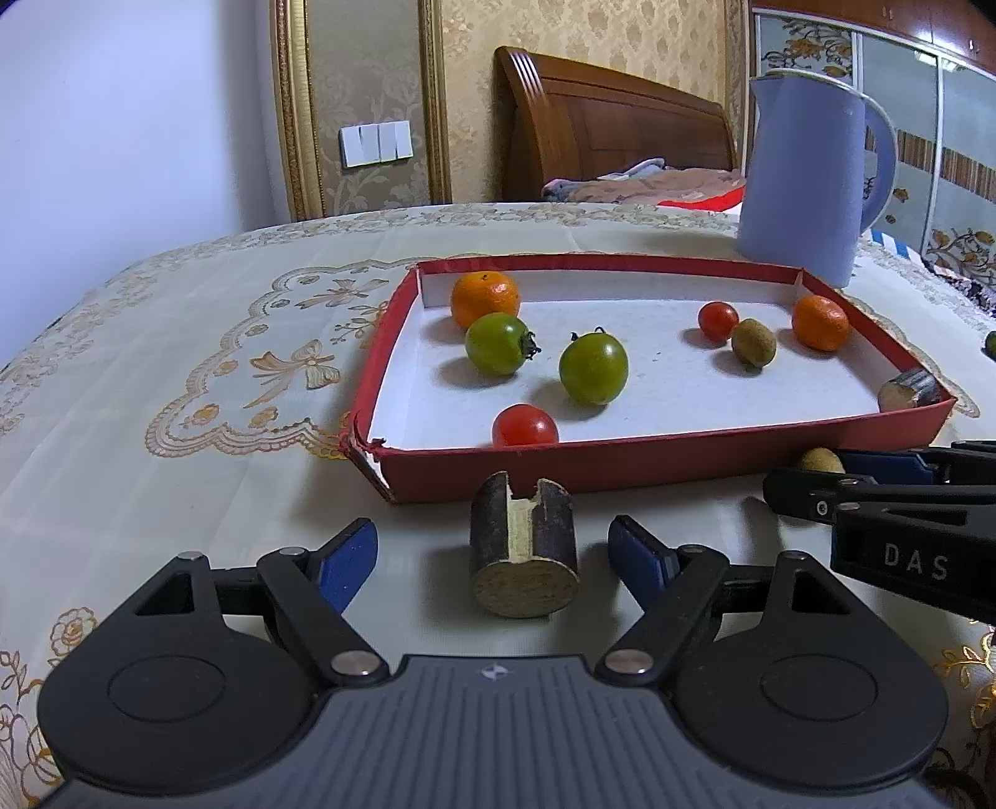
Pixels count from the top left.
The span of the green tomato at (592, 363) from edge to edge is 3.3 centimeters.
